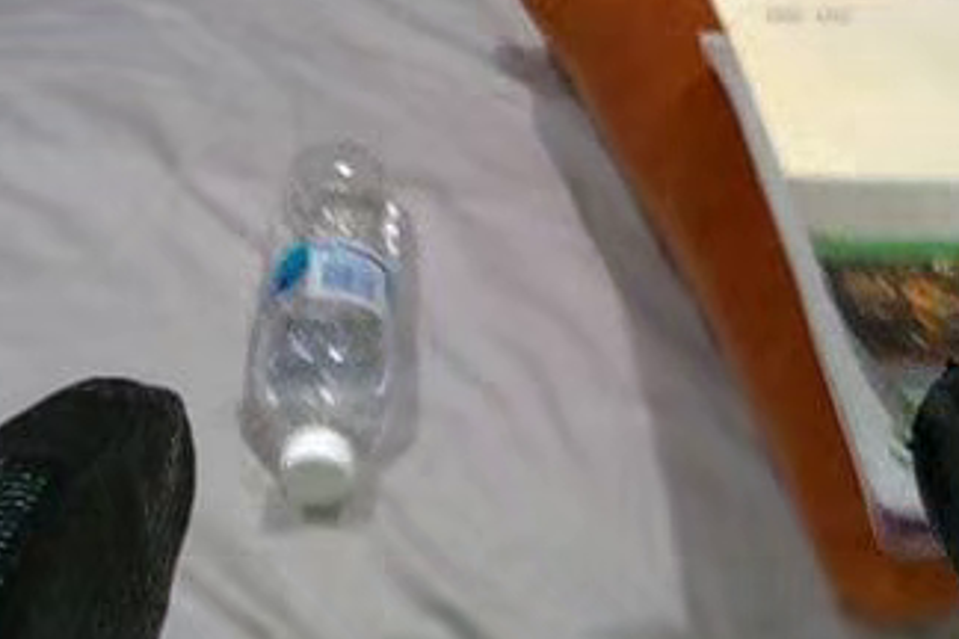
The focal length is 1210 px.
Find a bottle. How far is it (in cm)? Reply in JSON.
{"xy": [321, 365], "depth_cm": 47.5}
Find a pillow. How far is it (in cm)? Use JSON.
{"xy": [708, 208], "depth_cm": 48.9}
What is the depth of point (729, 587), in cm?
43.2
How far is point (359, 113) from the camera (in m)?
0.685
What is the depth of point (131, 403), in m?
0.095
